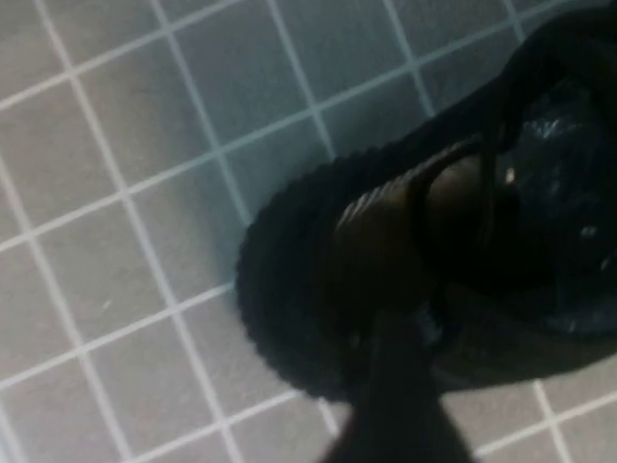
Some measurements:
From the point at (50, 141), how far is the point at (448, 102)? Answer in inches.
5.9

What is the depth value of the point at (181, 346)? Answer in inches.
9.8

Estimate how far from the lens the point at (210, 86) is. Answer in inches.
9.6

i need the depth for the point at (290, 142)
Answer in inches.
9.6

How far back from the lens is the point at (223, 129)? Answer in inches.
9.6

